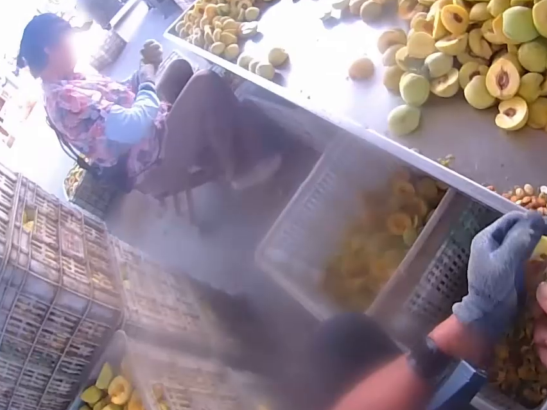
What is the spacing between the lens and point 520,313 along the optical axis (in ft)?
1.07

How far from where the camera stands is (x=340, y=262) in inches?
40.92

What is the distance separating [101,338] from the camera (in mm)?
779

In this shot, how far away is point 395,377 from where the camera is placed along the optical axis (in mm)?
361

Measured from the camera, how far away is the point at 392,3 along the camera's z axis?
840mm

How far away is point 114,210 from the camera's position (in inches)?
91.80

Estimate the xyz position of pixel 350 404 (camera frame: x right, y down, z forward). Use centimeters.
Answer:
(6.5, 19.8, 35.1)

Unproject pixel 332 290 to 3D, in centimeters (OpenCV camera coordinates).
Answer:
(15.3, 23.1, 104.3)

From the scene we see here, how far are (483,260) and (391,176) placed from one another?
2.068 ft

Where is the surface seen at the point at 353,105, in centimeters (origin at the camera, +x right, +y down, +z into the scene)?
(16.4, -20.9, 79.9)

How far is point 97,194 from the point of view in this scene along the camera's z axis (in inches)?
100.09

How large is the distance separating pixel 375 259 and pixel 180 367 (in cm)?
53.1

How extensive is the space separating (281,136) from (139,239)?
4.056 feet

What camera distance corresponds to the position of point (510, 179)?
0.52 meters

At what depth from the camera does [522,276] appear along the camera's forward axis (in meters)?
0.32
